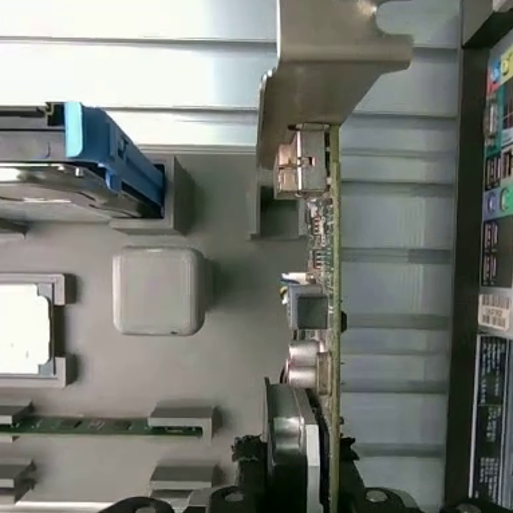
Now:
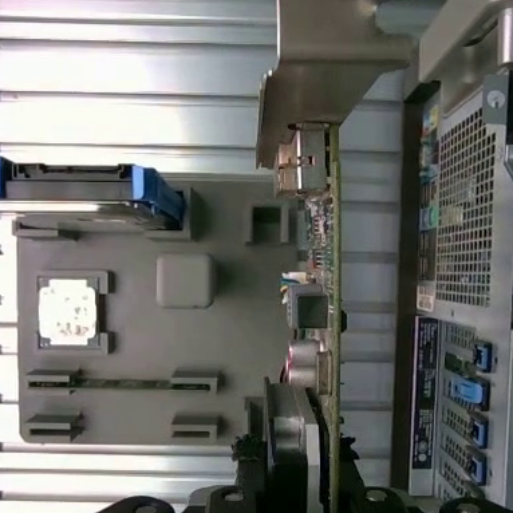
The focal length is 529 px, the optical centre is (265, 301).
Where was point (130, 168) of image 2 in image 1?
[62, 108]
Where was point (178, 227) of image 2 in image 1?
[158, 213]
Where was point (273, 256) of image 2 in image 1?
[288, 253]
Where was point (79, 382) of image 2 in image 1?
[28, 422]
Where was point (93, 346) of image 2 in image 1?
[45, 374]
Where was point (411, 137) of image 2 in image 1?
[472, 94]
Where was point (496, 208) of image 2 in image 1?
out of view
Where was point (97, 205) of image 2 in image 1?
[16, 170]
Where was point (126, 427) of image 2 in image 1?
[92, 481]
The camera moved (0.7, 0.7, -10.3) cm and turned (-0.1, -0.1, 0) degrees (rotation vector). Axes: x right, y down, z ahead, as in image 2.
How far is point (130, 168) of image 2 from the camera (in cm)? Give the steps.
Match in image 1: (62, 108)
Lens distortion: small
Corrected for the turn = (62, 108) rotated by (0.1, 0.1, 0) degrees = (63, 107)
Disparity in x = 63 - 130 = -67 px
Pixels from centre = 63 - 265 = -202 px
Depth = (focal length · move right - pixels from centre · move ahead) / disparity = (529 · 0.7 - (-202) · (-10.3)) / (-67) = (370.3 - 2080.6) / (-67) = -1710.3 / (-67) = 25.5 cm
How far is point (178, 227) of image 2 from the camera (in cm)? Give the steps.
Match in image 1: (158, 213)
Lens distortion: small
Corrected for the turn = (158, 213) rotated by (0.1, 0.1, 0) degrees = (159, 212)
Disparity in x = 159 - 178 = -19 px
Pixels from centre = 159 - 265 = -106 px
Depth = (focal length · move right - pixels from centre · move ahead) / disparity = (529 · 0.7 - (-106) · (-10.3)) / (-19) = (370.3 - 1091.8) / (-19) = -721.5 / (-19) = 38.0 cm
